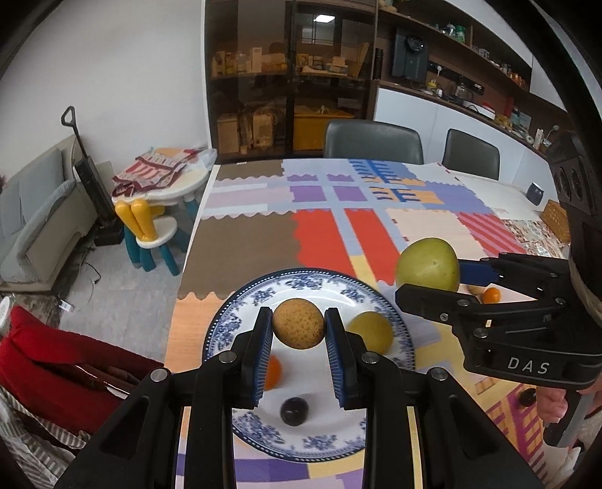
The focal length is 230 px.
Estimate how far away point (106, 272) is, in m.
1.178
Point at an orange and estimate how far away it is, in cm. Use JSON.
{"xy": [274, 367], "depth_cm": 18.7}
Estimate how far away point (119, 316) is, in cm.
96.4
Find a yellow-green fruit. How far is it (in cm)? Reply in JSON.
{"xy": [429, 262], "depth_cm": 12.6}
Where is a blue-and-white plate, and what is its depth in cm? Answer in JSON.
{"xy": [333, 433], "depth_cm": 15.8}
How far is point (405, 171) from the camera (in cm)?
59.1
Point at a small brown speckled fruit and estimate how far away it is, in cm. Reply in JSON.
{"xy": [297, 323], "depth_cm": 10.8}
